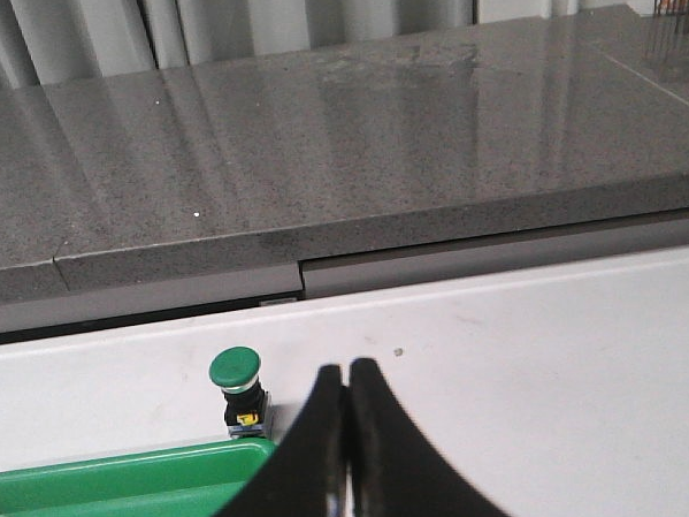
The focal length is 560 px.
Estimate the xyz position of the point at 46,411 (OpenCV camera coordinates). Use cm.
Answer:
(-26.8, 13.7, 51.5)

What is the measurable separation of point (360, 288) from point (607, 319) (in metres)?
0.240

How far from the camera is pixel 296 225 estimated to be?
1.770 feet

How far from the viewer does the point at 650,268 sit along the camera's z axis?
0.582 m

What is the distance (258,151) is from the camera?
68.9cm

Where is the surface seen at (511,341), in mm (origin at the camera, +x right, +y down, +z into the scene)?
(153, 76, 523)

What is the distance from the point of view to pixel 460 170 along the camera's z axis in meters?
0.591

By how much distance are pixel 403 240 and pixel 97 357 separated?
1.063 feet

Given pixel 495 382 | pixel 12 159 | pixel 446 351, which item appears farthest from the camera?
pixel 12 159

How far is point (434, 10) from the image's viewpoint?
103.4 centimetres

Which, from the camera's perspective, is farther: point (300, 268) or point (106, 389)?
point (300, 268)

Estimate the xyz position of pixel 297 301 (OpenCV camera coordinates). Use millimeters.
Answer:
(-51, 46, 607)

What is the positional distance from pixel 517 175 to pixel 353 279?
0.196 metres

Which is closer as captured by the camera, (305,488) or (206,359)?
(305,488)

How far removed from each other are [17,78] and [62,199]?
21.59 inches

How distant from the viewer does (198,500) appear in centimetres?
42.7

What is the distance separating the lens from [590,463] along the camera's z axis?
1.374 feet

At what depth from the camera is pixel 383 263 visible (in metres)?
0.587

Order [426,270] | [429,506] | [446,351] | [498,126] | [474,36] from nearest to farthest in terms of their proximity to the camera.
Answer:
[429,506], [446,351], [426,270], [498,126], [474,36]

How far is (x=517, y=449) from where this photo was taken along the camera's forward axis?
0.434 metres

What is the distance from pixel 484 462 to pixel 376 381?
0.364 metres

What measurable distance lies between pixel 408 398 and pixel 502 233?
0.195m

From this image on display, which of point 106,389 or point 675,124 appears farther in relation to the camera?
point 675,124
